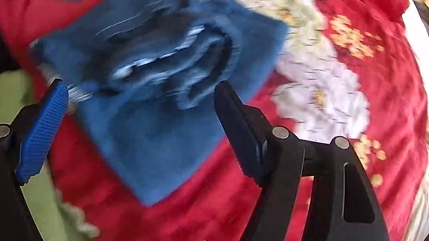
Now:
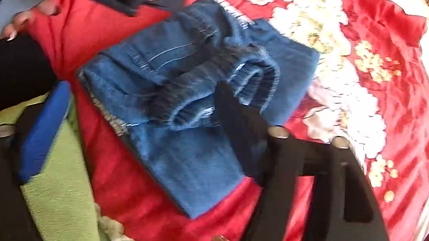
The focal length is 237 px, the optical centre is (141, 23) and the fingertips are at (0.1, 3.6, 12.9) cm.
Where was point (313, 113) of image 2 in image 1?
[283, 90]
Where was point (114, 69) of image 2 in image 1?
[68, 44]
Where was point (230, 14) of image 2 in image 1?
out of view
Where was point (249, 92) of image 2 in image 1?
[207, 64]
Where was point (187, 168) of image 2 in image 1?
[138, 149]
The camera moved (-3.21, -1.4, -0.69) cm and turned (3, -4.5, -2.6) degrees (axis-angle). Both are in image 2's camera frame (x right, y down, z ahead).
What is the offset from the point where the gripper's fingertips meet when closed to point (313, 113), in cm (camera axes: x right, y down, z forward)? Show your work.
Match in image 1: (283, 90)
Lens distortion: too large to triangulate
Depth: about 19.4 cm
Right of the camera: about 18.8 cm
Down from the camera: about 9.9 cm
From the fingertips = (right, down, depth) - fingertips = (18.8, 9.9, 19.4) - (0.1, 3.6, 12.9) = (18.7, 6.3, 6.5) cm
Between the fingers? no
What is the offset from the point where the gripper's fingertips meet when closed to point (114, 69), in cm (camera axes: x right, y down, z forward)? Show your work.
Match in image 1: (68, 44)
Lens distortion: too large to triangulate
Depth: about 22.0 cm
Right of the camera = (x - centre x) * depth / focal length = (114 - 141) * 22.0 / 237 = -2.5 cm
Down from the camera = (y - centre y) * depth / focal length = (69 - 23) * 22.0 / 237 = 4.3 cm
From the fingertips = (right, down, depth) - fingertips = (-2.5, 4.3, 22.0) - (0.1, 3.6, 12.9) = (-2.6, 0.7, 9.1) cm
Between the fingers? no
